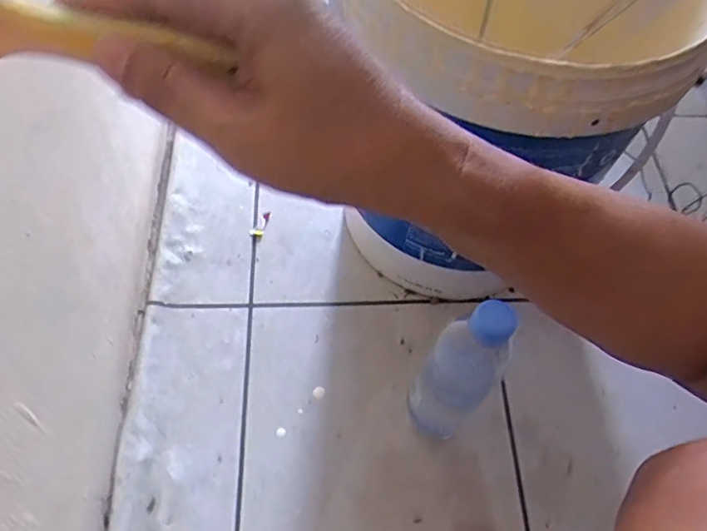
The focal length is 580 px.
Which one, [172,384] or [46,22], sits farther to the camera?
[172,384]

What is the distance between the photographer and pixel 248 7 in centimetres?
19.1

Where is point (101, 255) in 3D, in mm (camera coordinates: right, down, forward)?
(-247, -9, 569)

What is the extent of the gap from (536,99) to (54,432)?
0.438m

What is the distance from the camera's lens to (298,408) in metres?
0.627

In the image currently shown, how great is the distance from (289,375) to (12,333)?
0.993 feet

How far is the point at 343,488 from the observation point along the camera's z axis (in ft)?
1.924

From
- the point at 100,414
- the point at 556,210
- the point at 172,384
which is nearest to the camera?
the point at 556,210

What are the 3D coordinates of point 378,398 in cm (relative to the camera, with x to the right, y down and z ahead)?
(2.8, 14.5, 63.6)

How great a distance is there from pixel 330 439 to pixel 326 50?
0.488 meters

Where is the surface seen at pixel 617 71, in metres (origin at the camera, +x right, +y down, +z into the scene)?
(0.170, -0.125, 0.374)

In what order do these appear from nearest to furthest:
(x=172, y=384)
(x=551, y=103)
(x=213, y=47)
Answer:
(x=213, y=47) → (x=551, y=103) → (x=172, y=384)

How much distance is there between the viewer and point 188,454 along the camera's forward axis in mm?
593

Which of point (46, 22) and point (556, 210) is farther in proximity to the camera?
point (556, 210)

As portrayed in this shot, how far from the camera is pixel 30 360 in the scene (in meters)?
0.421

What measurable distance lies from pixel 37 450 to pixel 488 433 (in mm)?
418

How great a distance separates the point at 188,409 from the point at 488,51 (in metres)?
0.458

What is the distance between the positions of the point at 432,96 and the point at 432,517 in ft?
1.338

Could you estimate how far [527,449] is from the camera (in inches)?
24.24

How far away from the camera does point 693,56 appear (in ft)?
1.298

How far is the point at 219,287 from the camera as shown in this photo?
69.8 cm

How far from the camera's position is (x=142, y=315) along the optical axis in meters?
0.667

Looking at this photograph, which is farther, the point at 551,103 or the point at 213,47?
the point at 551,103
